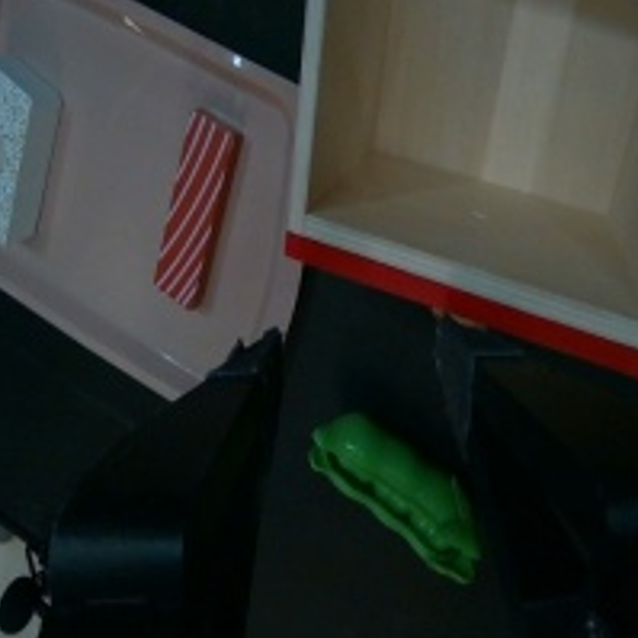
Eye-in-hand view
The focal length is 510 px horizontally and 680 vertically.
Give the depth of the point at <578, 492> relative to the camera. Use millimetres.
76 mm
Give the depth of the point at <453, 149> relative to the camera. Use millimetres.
229 mm
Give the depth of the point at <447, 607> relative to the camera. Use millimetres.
285 mm
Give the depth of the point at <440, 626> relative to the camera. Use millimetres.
289 mm
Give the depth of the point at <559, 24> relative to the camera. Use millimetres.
204 mm
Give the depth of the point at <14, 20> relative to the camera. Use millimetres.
303 mm
